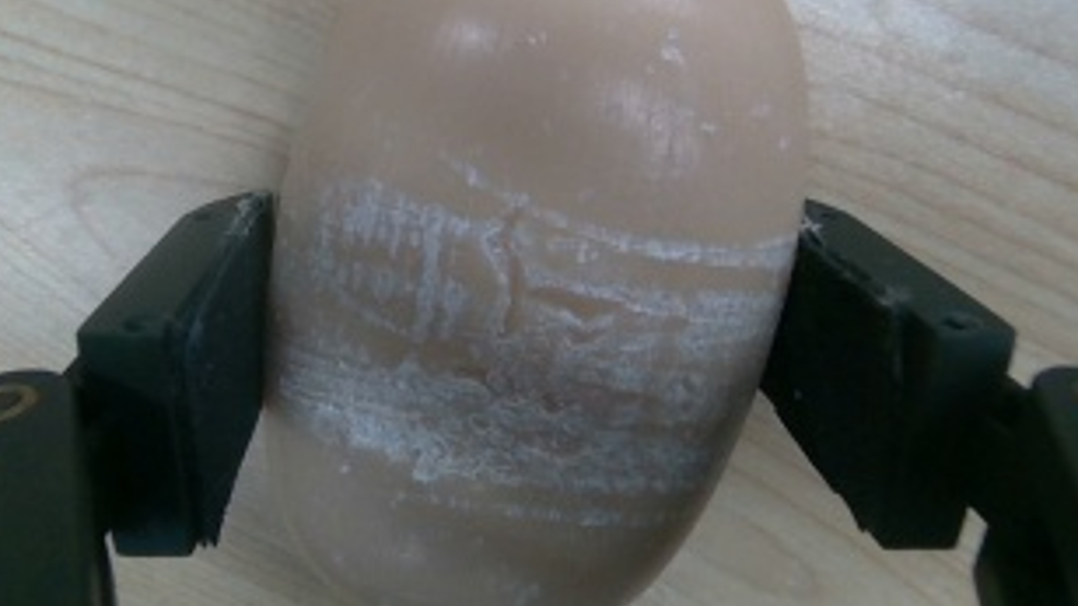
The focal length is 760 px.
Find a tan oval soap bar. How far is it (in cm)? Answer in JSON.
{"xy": [544, 194], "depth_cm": 6.9}
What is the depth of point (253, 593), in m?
0.121
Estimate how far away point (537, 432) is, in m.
0.075
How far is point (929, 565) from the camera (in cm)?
11.5
